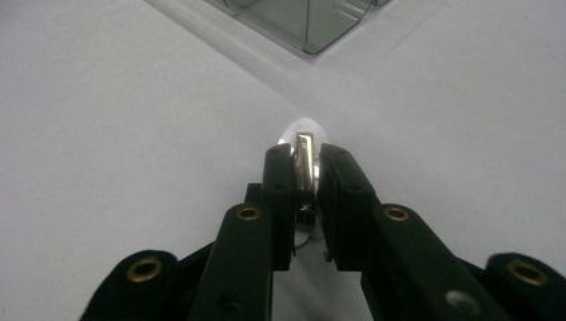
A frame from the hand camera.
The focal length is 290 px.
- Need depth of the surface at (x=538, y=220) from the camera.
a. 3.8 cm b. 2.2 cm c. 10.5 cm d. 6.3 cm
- c
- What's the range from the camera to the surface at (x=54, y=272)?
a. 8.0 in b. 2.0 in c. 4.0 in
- c
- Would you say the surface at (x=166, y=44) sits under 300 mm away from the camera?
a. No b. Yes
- b
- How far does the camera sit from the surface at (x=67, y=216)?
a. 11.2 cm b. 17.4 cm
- a
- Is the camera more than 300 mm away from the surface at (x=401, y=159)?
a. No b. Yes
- a
